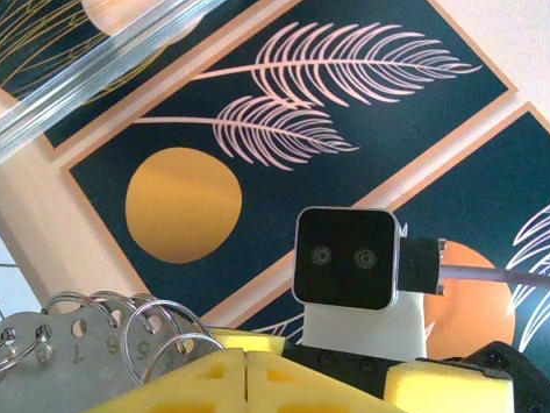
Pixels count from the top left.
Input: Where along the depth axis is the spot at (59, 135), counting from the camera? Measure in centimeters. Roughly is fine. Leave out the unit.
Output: 71
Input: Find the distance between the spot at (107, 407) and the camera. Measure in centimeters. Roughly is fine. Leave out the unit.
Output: 7
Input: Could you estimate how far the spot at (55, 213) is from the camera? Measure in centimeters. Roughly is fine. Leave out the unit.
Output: 69
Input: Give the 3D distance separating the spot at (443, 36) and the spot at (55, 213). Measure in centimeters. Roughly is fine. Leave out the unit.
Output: 66
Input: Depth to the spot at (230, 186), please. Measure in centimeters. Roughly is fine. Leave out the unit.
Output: 70
